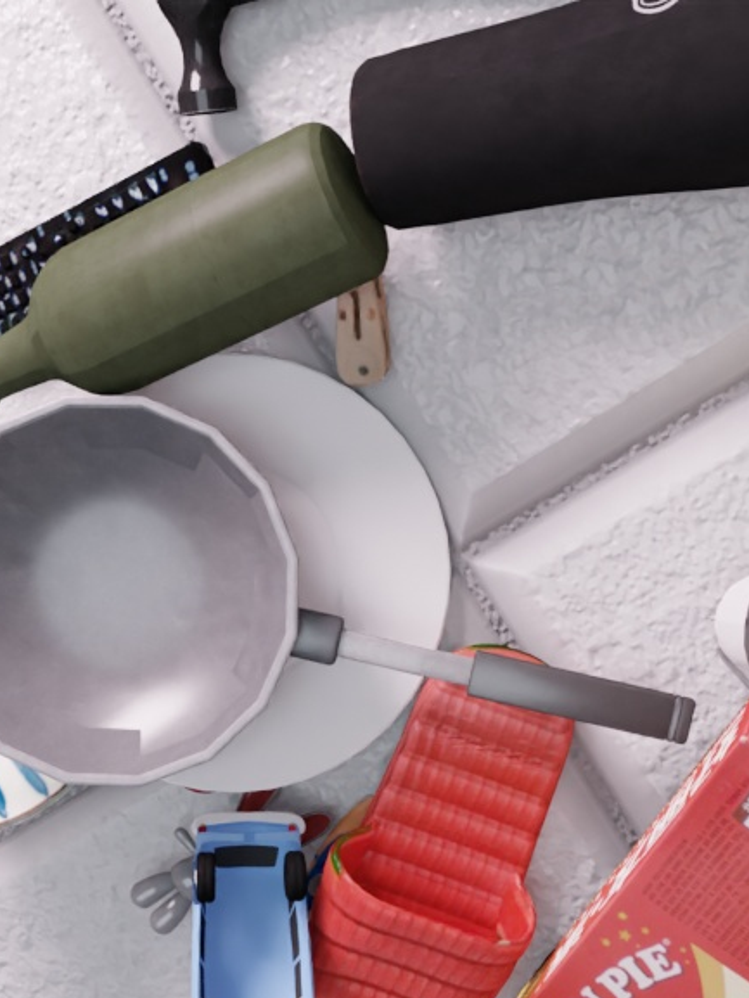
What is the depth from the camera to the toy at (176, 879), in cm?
80.4
